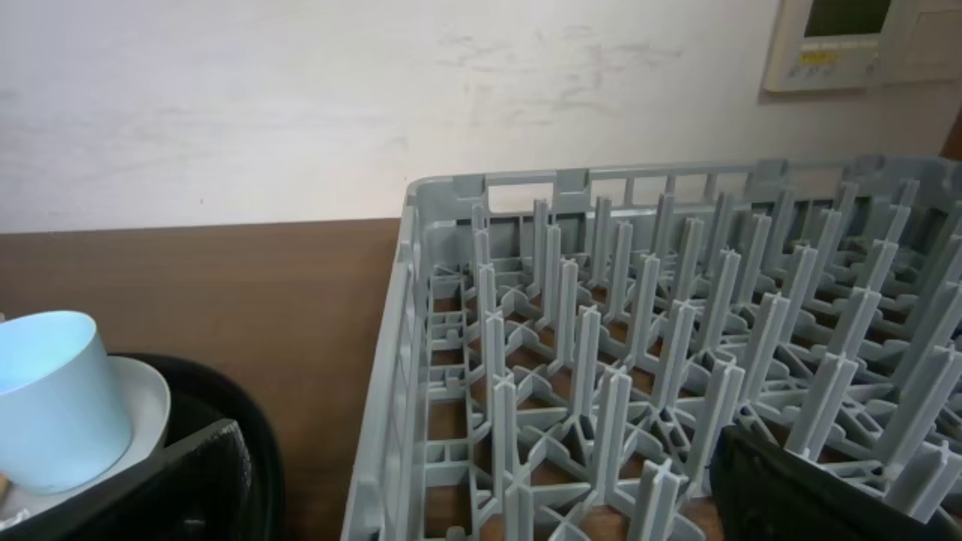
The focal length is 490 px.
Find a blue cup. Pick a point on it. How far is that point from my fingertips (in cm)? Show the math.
Where the fingertips would meet: at (475, 448), depth ≈ 9.5 cm
Blue cup: at (65, 420), depth ≈ 25.4 cm
Forward = object depth - fingertip depth = 25.4 - 9.5 = 15.9 cm
Right of the fingertips ≈ -21.6 cm
Down from the fingertips ≈ 4.5 cm
Distance = √(forward² + right² + down²) = √(15.9² + (-21.6)² + 4.5²) = 27.2 cm
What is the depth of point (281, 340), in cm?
41.6
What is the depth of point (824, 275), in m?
0.43
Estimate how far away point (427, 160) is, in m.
0.60
